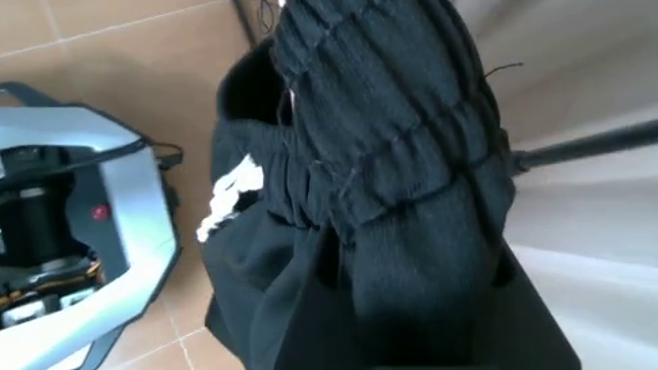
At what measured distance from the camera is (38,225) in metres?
0.903

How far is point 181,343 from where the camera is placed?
120.6 centimetres

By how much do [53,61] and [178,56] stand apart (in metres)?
0.292

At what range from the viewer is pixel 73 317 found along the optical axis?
2.971 feet

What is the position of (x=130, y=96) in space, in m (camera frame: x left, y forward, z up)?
(0.510, 1.160, 0.230)

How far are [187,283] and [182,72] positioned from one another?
0.572 m

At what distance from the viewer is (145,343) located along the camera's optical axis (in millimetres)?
1191

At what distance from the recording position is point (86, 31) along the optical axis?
44.81 inches

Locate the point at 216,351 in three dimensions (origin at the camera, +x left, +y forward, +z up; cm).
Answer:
(30.4, 123.1, -45.7)

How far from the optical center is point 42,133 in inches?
34.61

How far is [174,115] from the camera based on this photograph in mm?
1186

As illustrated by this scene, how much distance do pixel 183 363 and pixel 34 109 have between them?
0.729 meters

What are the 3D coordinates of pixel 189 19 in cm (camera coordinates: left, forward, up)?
(37.8, 120.1, 45.4)

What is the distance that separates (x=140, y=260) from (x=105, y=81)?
50.8cm

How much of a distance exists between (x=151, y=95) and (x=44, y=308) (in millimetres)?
556

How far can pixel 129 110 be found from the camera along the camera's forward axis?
45.60 inches

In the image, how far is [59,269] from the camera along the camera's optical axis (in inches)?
36.09

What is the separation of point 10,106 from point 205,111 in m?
0.432
